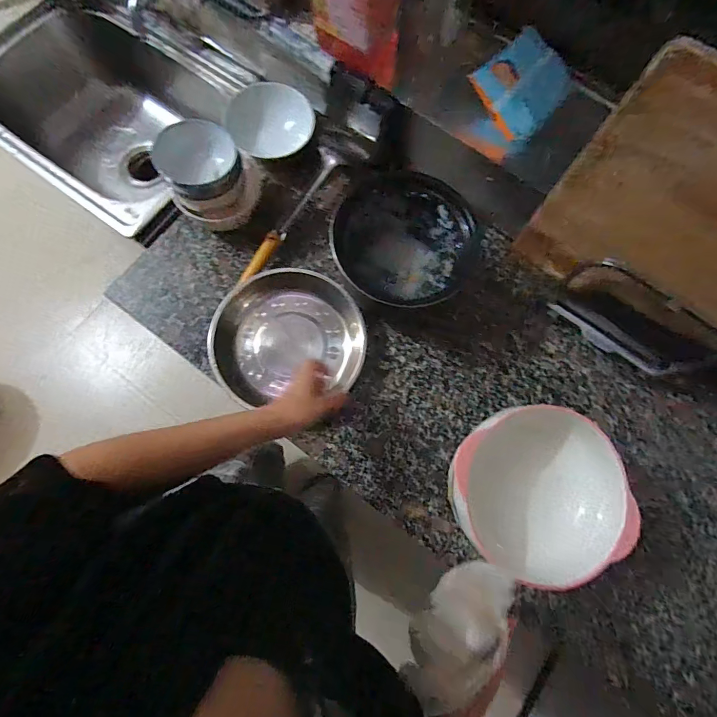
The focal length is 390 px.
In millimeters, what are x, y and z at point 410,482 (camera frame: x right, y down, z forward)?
(77, 185, 587)

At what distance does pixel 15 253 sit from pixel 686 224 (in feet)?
6.470

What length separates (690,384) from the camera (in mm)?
607

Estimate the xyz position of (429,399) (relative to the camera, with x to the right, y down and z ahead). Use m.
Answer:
(0.110, 0.065, 0.617)

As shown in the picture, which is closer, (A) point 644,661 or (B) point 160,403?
(A) point 644,661

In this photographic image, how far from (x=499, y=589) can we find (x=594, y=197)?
1.478 feet

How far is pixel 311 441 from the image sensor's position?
0.592 metres

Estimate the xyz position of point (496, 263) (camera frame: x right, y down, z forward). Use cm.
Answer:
(23.3, -16.1, 66.7)

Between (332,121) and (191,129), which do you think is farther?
(332,121)

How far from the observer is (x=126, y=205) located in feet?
2.283

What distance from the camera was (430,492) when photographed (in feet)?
1.918

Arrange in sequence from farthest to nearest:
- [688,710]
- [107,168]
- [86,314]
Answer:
[86,314] → [107,168] → [688,710]

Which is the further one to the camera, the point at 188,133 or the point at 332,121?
the point at 332,121

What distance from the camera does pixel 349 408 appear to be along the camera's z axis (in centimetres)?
60.9

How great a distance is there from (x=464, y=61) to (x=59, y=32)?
2.605ft

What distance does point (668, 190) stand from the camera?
0.424 meters

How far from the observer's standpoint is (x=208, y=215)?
23.79 inches

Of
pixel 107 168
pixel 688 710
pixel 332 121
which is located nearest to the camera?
pixel 688 710

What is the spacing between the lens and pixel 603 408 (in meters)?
0.625

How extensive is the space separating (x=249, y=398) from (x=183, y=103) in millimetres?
808

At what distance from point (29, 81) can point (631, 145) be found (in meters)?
1.054

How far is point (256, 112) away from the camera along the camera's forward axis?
660 mm

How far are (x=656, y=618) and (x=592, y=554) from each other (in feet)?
0.724
